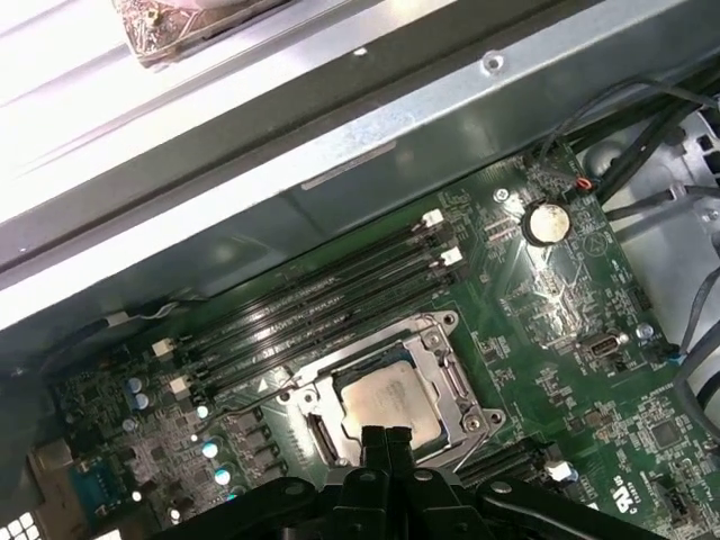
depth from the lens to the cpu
8.7 in
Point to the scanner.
The camera can't see the scanner from here.
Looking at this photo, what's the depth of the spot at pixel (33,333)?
6.0 in
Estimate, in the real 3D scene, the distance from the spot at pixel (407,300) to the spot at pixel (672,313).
5.7 in
